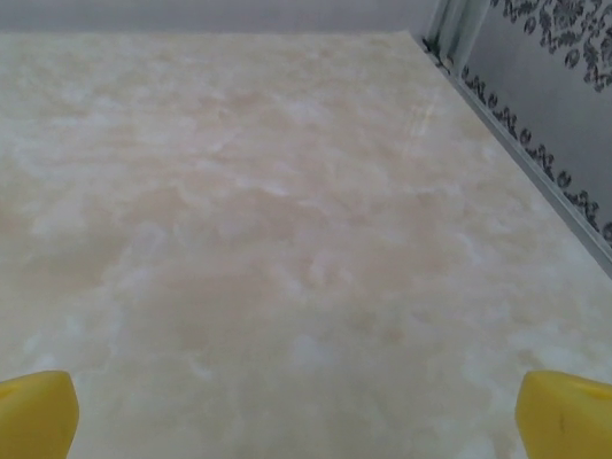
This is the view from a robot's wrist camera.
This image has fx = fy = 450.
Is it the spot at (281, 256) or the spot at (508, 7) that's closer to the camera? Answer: the spot at (281, 256)
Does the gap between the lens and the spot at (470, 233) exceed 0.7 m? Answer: nope
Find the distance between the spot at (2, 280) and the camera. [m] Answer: 0.207 m
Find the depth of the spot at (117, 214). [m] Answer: 0.244 m
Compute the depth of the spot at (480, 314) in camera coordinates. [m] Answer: 0.238 m
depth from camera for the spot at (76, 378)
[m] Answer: 0.184 m
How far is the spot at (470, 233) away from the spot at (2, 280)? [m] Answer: 0.254 m
